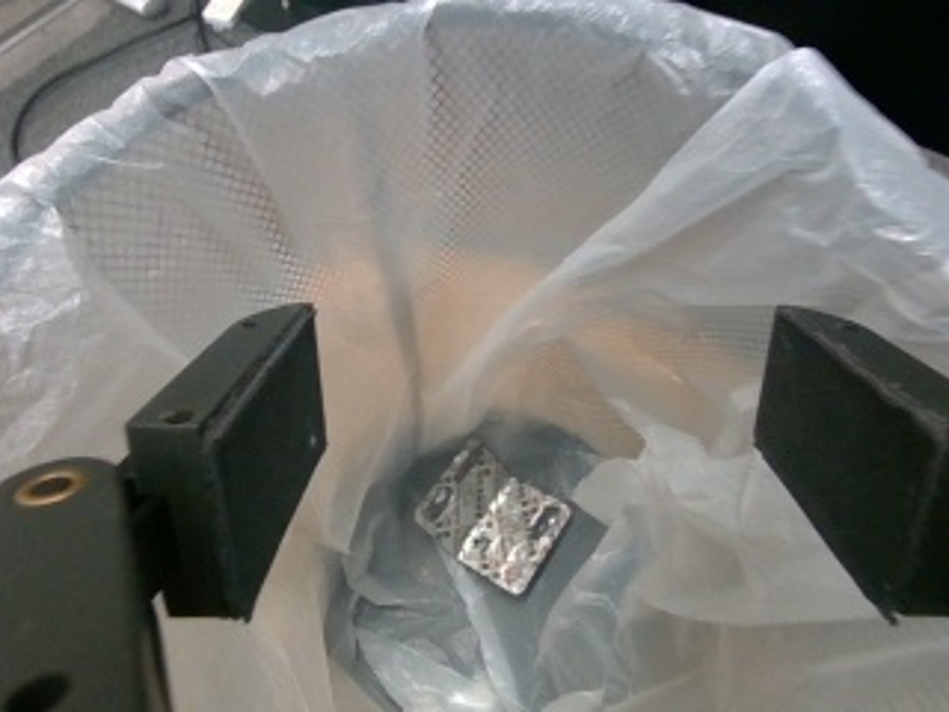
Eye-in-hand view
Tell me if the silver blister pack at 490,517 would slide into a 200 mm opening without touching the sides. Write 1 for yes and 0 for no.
1

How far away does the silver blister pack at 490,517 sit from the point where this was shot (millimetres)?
355

